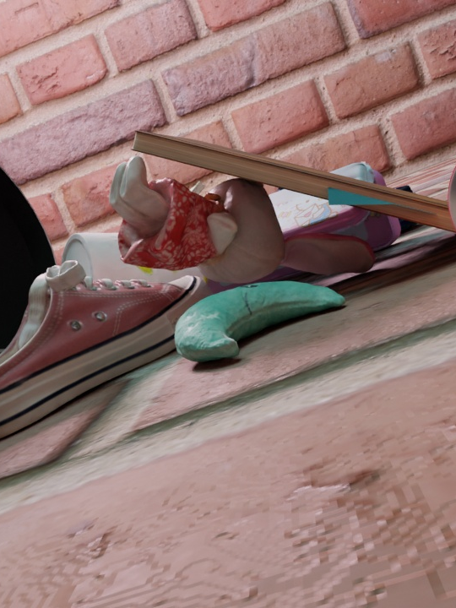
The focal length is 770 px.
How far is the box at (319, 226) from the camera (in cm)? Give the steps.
Edges: (256, 281), (401, 229)
Actual span: about 14.3 cm
Apparent span = sqrt((401 - 256)^2 + (281 - 229)^2) = 154 px
Distance from the camera = focal length * actual span / apparent span = 770 * 14.3 / 154 = 71.5 cm
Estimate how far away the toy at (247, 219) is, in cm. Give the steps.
Edges: (110, 203), (374, 260)
Actual span: about 20.1 cm
Apparent span = sqrt((374 - 110)^2 + (260 - 203)^2) = 270 px
Distance from the camera = focal length * actual span / apparent span = 770 * 20.1 / 270 = 57.3 cm
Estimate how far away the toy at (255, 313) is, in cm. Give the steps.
Edges: (182, 356), (329, 287)
Actual span: about 9.9 cm
Apparent span = sqrt((329 - 182)^2 + (356 - 287)^2) = 162 px
Distance from the camera = focal length * actual span / apparent span = 770 * 9.9 / 162 = 47.1 cm
